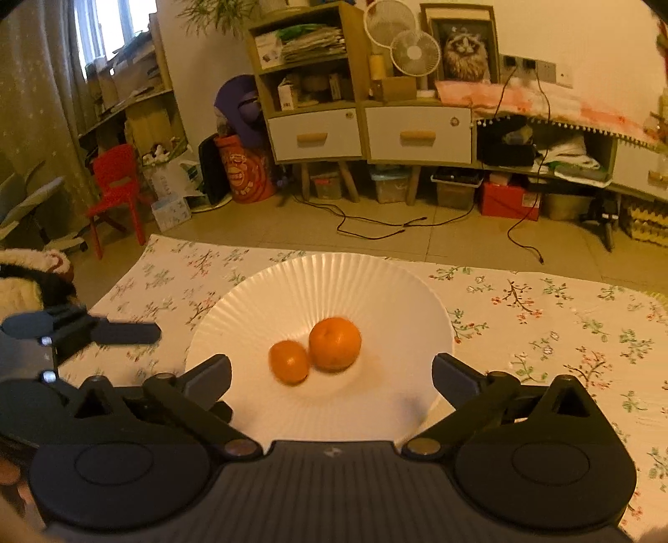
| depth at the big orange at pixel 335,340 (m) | 0.231 |
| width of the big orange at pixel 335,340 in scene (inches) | 1.6 |
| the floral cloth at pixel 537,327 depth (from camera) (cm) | 23.5 |
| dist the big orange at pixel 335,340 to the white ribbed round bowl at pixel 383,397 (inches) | 2.2 |
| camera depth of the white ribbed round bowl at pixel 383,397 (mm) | 203 |
